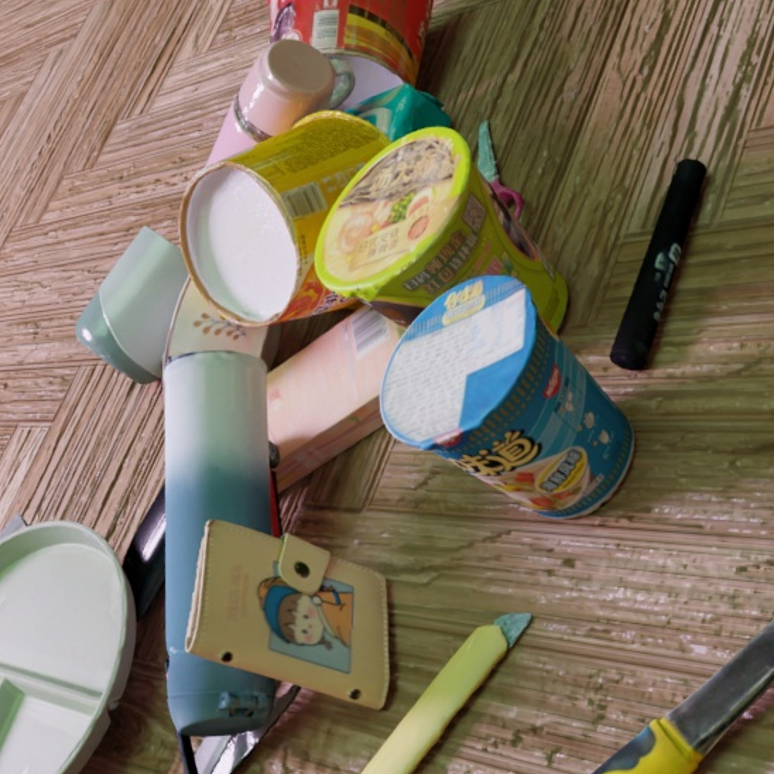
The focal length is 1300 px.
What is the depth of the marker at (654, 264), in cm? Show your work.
Opposite edges: (694, 159), (626, 369)
Real span parallel to the image plane ≈ 12.2 cm
Span in the image = √((694 − 626)² + (369 − 159)²) = 221 px
Distance from the camera = focal length × real span ÷ span in the image = 1300 × 12.2 ÷ 221 = 71.8 cm
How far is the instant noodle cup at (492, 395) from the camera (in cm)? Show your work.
Opposite edges: (426, 307), (585, 514)
Real span parallel to the image plane ≈ 13.4 cm
Span in the image = √((585 − 426)² + (514 − 307)²) = 261 px
Distance from the camera = focal length × real span ÷ span in the image = 1300 × 13.4 ÷ 261 = 66.7 cm
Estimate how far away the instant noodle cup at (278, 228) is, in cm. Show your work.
Opposite edges: (308, 115), (308, 316)
Real span parallel to the image plane ≈ 13.3 cm
Span in the image = 316 − 115 = 201 px
Distance from the camera = focal length × real span ÷ span in the image = 1300 × 13.3 ÷ 201 = 86.0 cm
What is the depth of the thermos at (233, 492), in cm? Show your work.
Opposite edges: (216, 350), (223, 735)
Real span parallel to the image plane ≈ 22.5 cm
Span in the image = √((223 − 216)² + (735 − 350)²) = 385 px
Distance from the camera = focal length × real span ÷ span in the image = 1300 × 22.5 ÷ 385 = 76.0 cm
